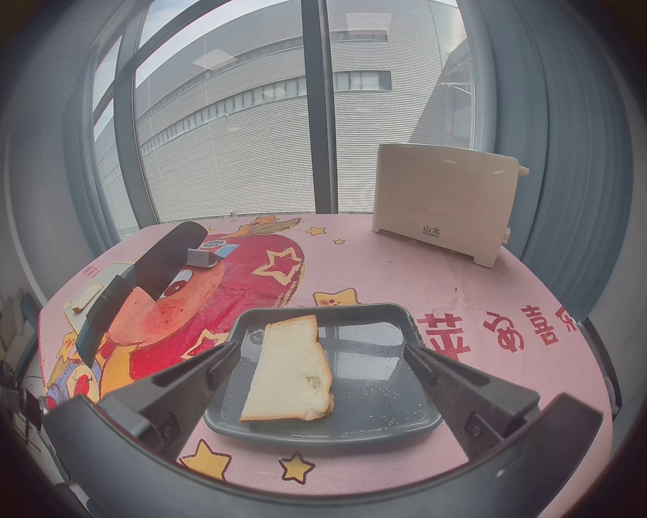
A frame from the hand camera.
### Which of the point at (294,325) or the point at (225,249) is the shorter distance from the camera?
point at (294,325)

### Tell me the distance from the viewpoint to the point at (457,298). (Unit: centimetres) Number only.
16.2

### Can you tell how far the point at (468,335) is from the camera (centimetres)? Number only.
12.3

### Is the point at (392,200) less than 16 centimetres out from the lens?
no

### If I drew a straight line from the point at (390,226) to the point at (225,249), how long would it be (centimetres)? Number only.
29.5

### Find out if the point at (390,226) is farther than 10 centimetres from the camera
yes

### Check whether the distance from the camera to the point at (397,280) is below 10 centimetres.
no

